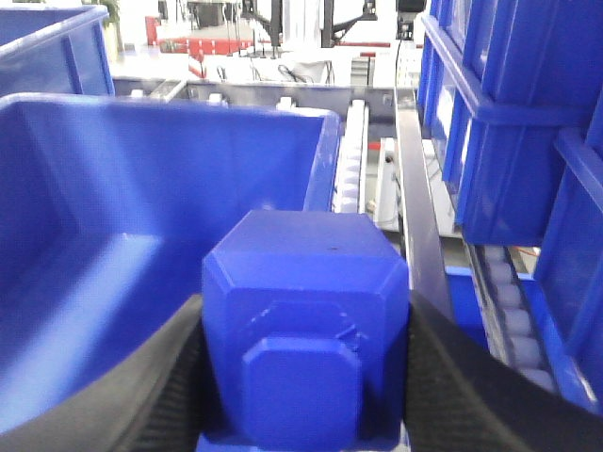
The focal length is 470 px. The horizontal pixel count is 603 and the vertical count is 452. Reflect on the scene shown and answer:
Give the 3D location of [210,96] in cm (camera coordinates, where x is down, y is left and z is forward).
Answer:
(-24.2, 19.5, 99.1)

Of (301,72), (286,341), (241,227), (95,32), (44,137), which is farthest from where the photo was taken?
(301,72)

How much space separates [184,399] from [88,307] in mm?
439

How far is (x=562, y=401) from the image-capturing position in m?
0.073

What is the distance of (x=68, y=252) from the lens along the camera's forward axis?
1.802 ft

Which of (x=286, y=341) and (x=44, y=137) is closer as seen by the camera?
(x=286, y=341)

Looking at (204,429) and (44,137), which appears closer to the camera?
(204,429)

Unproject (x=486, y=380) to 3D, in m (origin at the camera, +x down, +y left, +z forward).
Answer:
(0.027, -0.029, 0.075)

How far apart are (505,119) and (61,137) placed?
459 millimetres

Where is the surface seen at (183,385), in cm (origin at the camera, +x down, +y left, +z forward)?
(3.3, 2.3, 8.9)

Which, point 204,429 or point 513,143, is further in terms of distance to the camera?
point 513,143

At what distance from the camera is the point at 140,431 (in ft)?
0.217

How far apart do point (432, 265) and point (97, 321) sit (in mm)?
343

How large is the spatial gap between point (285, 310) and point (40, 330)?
45.1 centimetres

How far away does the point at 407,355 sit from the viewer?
0.104 m

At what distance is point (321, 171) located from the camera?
0.378m

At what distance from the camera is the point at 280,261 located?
9.7 cm

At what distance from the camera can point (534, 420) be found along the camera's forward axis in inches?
2.53

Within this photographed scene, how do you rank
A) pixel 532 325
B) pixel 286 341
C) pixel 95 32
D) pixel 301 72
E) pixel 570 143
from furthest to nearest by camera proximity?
pixel 301 72 > pixel 95 32 > pixel 532 325 > pixel 570 143 > pixel 286 341

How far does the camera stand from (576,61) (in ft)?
1.436

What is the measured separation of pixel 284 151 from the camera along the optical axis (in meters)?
0.486

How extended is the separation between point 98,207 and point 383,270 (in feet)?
1.739

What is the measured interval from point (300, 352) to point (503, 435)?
0.036 meters
